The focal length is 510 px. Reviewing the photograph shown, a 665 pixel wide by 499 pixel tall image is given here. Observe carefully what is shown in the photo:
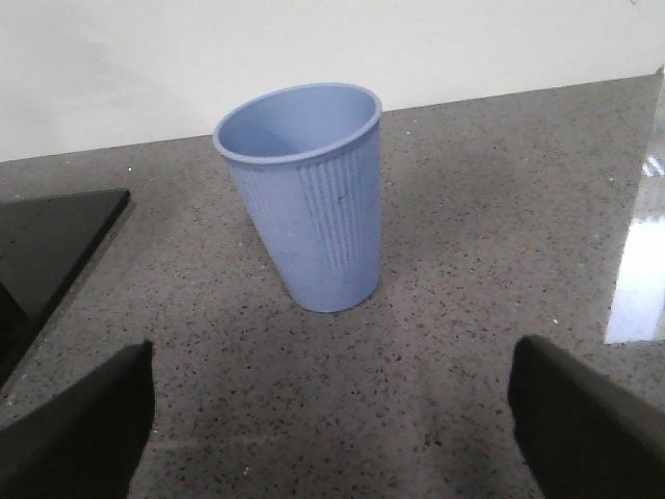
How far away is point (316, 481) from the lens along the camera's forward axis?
0.212m

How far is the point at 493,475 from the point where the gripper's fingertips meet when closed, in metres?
0.121

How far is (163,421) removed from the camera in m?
0.249

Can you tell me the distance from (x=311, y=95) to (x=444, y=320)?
0.457ft

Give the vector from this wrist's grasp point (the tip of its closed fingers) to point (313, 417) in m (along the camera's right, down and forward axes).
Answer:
(-0.011, 0.051, 0.119)

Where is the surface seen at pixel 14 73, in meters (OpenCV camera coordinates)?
(-0.312, -0.160, 0.496)

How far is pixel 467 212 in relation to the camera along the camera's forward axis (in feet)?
1.119

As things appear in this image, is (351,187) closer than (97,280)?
Yes

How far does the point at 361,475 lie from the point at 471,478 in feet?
0.144

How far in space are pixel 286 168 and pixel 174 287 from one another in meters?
0.157

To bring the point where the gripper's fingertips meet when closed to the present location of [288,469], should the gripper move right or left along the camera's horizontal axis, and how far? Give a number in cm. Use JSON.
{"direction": "left", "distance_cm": 2.1}

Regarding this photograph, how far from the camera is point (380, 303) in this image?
11.28 inches

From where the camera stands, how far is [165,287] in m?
0.332

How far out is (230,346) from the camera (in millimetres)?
279

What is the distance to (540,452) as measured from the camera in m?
0.101

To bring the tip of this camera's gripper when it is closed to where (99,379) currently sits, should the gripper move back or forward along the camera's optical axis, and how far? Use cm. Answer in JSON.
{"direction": "back", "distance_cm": 2.3}

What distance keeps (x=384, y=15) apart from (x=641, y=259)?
28.9 centimetres

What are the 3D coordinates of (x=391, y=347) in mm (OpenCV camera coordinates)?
(28, 56, 260)

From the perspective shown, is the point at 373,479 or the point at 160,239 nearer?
the point at 373,479

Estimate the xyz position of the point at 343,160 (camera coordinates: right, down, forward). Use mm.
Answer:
(3, -34, 219)

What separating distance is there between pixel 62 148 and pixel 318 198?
1.408 feet

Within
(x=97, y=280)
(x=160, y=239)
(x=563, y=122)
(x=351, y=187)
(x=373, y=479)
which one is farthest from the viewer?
(x=563, y=122)

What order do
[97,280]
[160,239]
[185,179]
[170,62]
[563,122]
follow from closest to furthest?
1. [97,280]
2. [160,239]
3. [563,122]
4. [185,179]
5. [170,62]

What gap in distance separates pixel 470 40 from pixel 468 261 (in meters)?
0.241

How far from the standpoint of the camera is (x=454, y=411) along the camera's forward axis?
0.227 meters

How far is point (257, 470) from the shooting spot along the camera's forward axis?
22.0 cm

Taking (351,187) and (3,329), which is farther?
(3,329)
